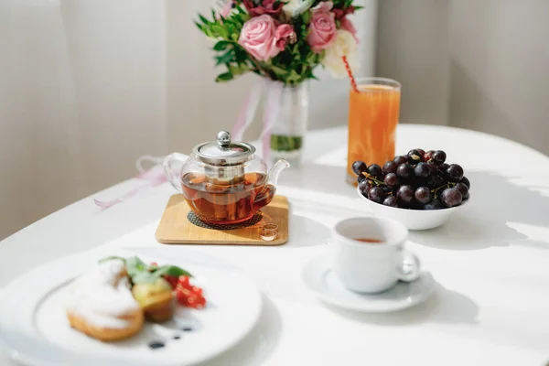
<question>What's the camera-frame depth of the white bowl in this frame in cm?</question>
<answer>approximately 126 centimetres</answer>
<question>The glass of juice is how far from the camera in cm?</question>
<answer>approximately 145 centimetres</answer>
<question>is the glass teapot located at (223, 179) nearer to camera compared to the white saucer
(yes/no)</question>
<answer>no</answer>
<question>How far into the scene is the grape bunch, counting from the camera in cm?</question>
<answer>approximately 129 centimetres</answer>
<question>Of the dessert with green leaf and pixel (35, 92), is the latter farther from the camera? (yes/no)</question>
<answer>yes</answer>
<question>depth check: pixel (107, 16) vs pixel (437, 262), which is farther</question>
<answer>pixel (107, 16)</answer>
